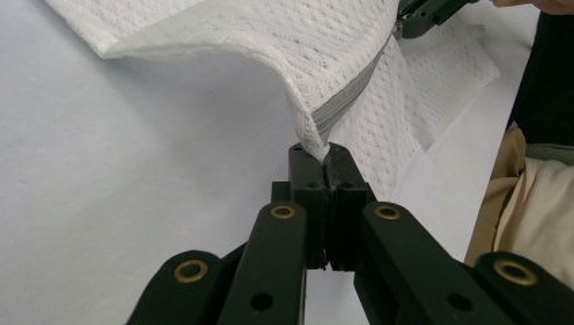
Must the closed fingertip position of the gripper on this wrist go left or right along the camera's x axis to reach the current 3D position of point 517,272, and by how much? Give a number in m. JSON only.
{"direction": "right", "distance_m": 0.036}

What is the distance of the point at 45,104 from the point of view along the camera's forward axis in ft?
0.385

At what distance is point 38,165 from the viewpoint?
4.34 inches

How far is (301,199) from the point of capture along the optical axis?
8.3 centimetres

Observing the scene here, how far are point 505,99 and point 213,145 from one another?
27.8cm

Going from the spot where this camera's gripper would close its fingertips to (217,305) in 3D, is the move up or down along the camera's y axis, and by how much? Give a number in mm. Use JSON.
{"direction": "down", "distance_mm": 20}

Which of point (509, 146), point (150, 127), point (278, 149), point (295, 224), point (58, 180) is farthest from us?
point (509, 146)

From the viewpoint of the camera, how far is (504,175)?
0.292 metres

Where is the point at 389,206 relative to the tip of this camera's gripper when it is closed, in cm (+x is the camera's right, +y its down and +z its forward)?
(1.8, 0.4, -3.5)

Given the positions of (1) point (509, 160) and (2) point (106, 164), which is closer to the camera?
(2) point (106, 164)

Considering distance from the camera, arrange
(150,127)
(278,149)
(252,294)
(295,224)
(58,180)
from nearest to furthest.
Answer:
(252,294)
(295,224)
(58,180)
(150,127)
(278,149)

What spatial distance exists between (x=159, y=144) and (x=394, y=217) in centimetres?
10.4

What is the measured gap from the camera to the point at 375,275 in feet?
0.232

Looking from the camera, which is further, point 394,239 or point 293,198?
point 293,198

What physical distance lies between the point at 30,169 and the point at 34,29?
0.205 ft

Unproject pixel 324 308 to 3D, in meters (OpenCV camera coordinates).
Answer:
(0.018, 0.070, 0.141)

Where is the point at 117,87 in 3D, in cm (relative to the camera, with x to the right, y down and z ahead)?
(-7.6, -3.4, 13.1)

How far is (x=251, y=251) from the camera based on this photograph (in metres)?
0.061

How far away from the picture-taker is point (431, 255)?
59 mm

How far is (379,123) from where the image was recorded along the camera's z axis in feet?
0.585

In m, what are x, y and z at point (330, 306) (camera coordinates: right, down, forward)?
(0.021, 0.070, 0.143)

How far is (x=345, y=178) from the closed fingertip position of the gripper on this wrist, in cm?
2.5

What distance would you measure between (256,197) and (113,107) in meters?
0.075

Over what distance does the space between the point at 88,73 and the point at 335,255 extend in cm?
12.7

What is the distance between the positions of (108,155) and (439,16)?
20.6 cm

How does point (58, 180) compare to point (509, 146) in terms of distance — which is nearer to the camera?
point (58, 180)

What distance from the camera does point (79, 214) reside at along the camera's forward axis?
11.1cm
